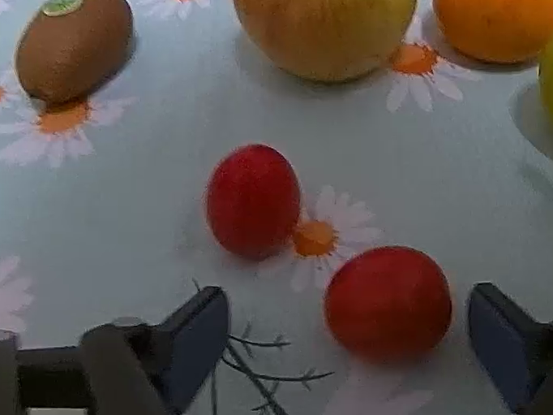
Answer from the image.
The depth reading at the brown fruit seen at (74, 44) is 9.2 inches.
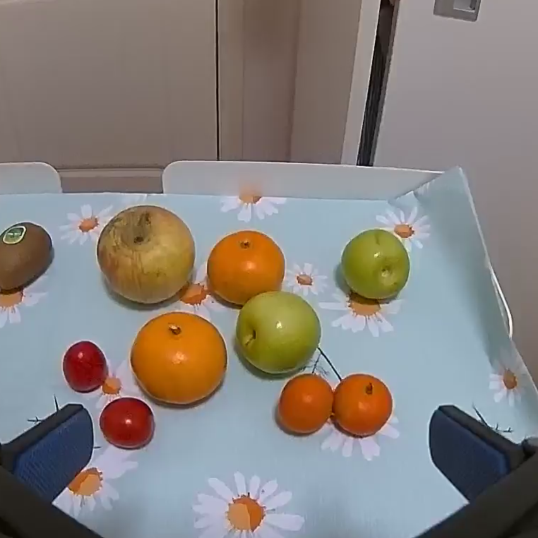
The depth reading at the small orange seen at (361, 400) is 12.3 inches.
